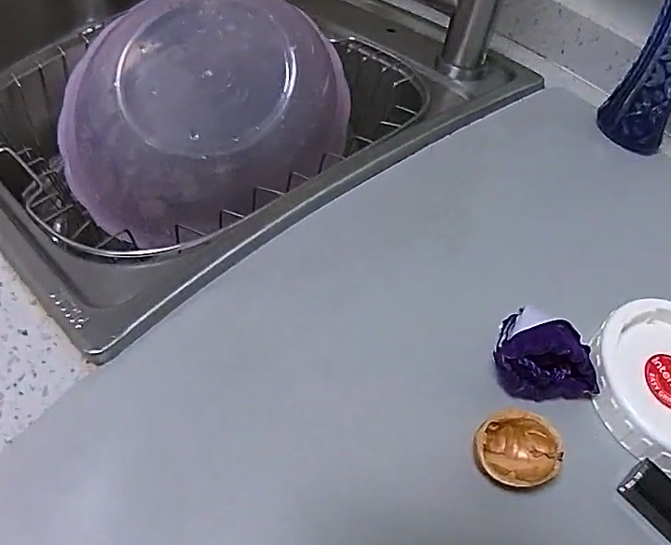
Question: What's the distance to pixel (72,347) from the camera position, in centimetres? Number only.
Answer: 25

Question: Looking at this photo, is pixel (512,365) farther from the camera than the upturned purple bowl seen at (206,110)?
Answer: Nope.

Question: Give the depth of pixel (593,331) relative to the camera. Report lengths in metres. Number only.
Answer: 0.27

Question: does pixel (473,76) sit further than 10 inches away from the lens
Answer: Yep.

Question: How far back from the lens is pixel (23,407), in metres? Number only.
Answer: 0.22

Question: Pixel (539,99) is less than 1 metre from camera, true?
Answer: Yep.

